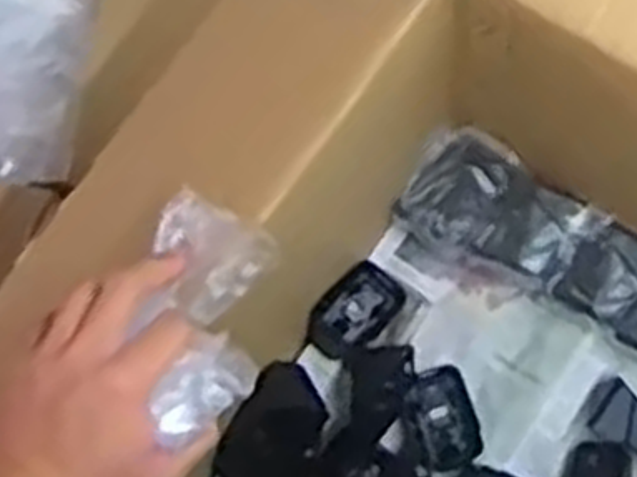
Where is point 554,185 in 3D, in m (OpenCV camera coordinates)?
(0.161, -0.036, 0.901)

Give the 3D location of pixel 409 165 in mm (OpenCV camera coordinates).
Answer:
(62, -50, 905)

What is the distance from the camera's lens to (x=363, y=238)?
919 mm

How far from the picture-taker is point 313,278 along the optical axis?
86.1cm

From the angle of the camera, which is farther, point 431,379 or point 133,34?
point 133,34

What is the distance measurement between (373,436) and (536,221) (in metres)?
0.188

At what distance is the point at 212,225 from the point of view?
69.0cm

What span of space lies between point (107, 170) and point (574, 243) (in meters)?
0.321

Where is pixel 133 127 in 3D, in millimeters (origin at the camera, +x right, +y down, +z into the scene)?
(-112, -68, 817)

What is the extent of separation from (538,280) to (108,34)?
0.491m

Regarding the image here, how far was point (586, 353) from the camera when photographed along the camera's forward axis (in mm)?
936

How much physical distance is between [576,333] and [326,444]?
20.0 centimetres

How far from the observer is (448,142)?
94.9cm

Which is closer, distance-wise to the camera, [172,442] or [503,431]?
[172,442]

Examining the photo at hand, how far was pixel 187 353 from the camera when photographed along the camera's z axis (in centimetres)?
63.3

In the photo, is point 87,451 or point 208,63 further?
point 208,63

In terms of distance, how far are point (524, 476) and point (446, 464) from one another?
0.056 meters

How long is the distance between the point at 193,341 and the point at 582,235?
1.202 ft

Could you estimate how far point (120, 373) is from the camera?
2.051 feet

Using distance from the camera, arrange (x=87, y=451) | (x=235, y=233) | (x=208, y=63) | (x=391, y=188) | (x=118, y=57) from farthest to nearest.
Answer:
(x=118, y=57)
(x=391, y=188)
(x=208, y=63)
(x=235, y=233)
(x=87, y=451)

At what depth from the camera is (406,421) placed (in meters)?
0.911

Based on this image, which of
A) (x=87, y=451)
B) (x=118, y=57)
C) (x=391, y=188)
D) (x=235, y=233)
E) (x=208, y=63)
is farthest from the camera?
(x=118, y=57)

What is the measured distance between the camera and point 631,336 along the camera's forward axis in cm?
90.0
